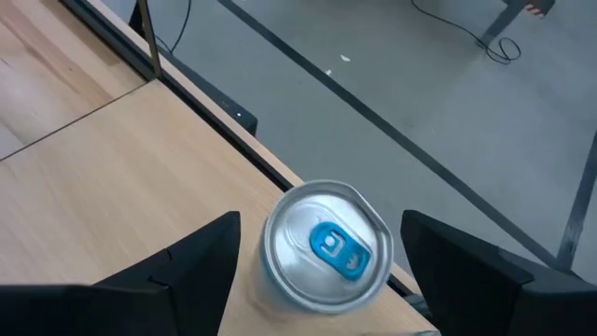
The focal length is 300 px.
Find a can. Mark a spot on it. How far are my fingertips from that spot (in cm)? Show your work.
Where the fingertips would meet: at (325, 221), depth ~ 10.9 cm
Can: at (322, 260), depth ~ 11.7 cm
Ahead = object depth - fingertip depth = 11.7 - 10.9 = 0.8 cm
Right of the fingertips ~ 0.0 cm
Down from the fingertips ~ 1.7 cm
Straight-line distance = sqrt(ahead**2 + right**2 + down**2) = sqrt(0.8**2 + 0.0**2 + 1.7**2) = 1.9 cm
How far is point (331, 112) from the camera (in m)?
1.536
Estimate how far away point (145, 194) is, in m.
0.248
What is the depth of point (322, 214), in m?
0.131
